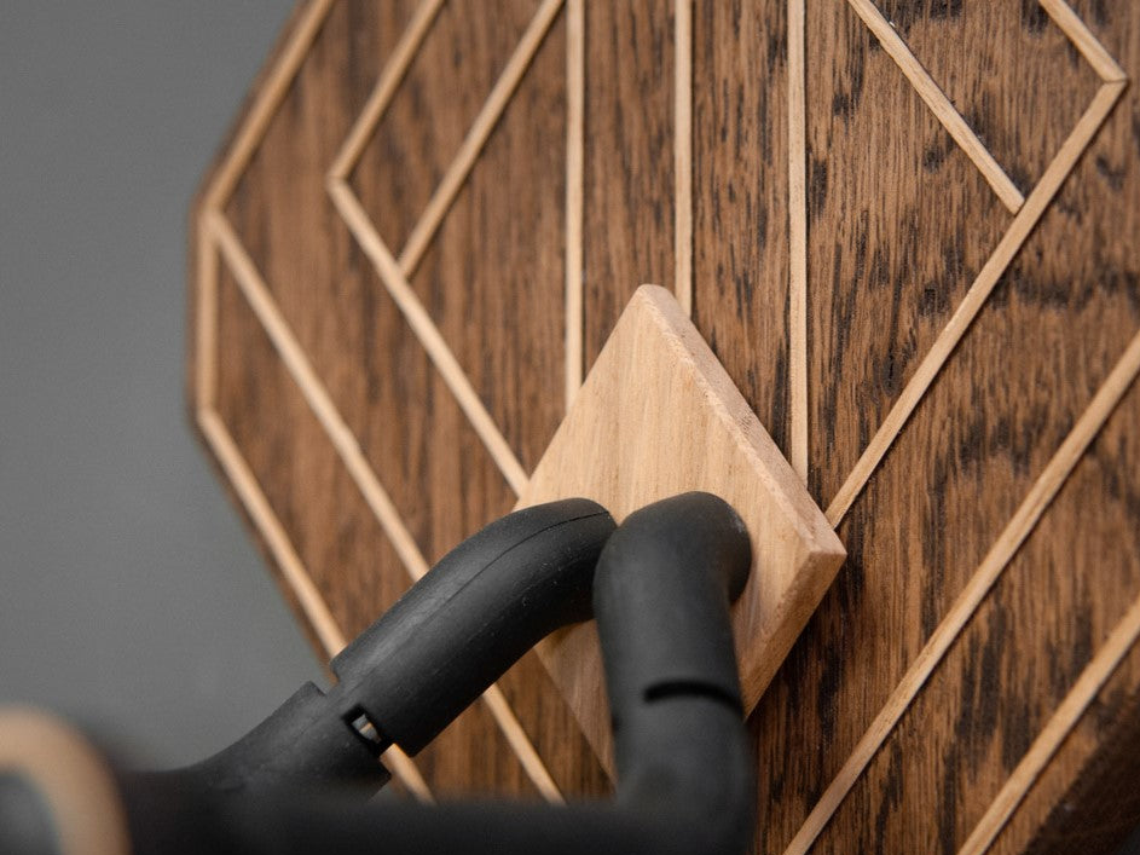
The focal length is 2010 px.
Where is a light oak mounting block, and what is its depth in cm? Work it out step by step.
Position in the image: (672, 454)
Opposite edges: (635, 294), (750, 710)
Apparent span = √((750 - 635)² + (710 - 294)²) = 432 px
Physical span ≈ 5.4 cm
Distance = focal length · physical span / apparent span = 2010 · 5.4 / 432 = 25.1 cm
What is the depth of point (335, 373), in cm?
30.9
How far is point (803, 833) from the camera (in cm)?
24.5
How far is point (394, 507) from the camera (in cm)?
29.8
